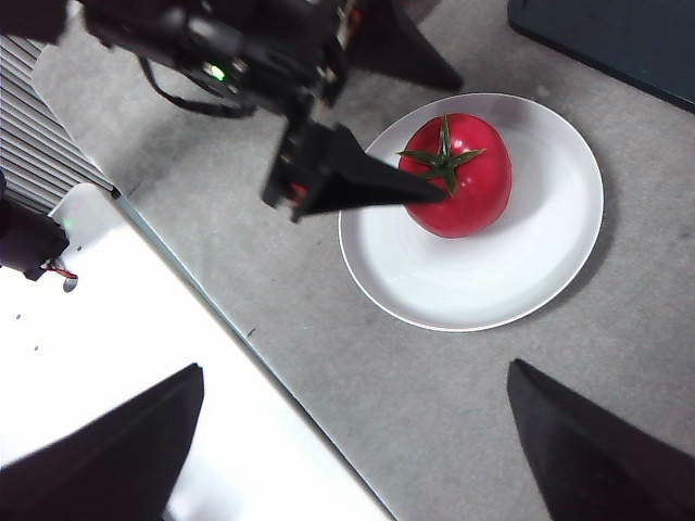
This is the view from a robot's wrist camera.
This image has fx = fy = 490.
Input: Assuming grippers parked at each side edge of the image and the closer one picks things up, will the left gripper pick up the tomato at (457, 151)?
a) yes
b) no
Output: b
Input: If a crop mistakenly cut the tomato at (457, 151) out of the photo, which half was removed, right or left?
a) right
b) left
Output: a
